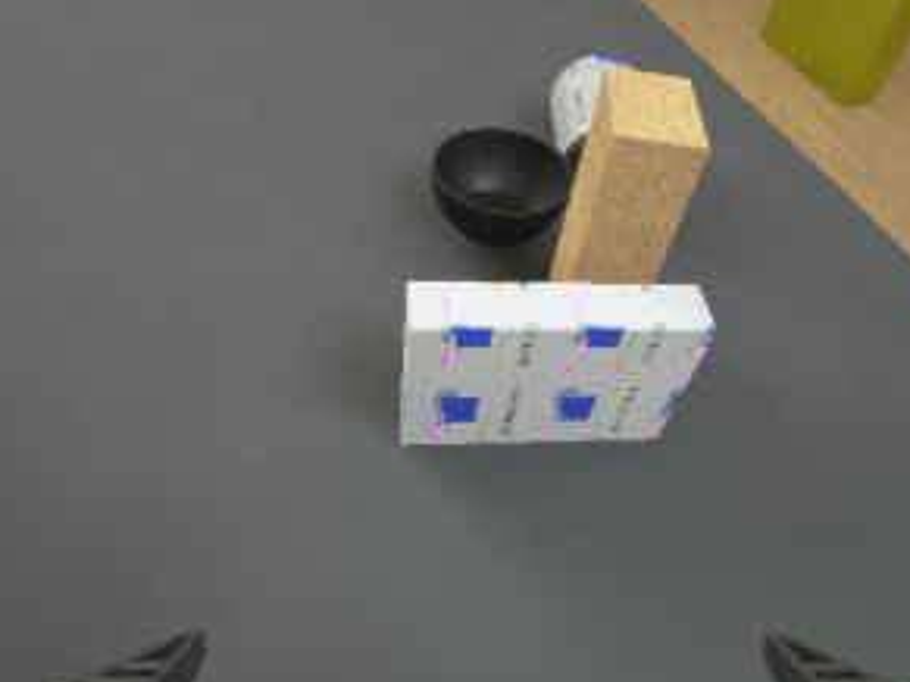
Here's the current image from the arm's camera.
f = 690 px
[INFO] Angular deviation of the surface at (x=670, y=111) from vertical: 90 degrees
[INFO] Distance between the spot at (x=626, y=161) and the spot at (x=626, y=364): 9.8 cm
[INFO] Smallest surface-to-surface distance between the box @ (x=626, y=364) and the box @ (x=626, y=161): 2.5 cm
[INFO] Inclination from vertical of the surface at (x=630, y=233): 0 degrees
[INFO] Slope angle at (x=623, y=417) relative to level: 90 degrees
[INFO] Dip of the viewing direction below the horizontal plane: 49 degrees
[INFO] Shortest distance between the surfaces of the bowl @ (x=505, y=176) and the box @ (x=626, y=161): 2.0 cm
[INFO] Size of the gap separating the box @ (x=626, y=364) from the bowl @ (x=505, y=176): 10.9 cm
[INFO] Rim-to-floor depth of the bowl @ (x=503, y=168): 4.3 cm
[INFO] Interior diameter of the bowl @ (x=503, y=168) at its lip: 9.5 cm
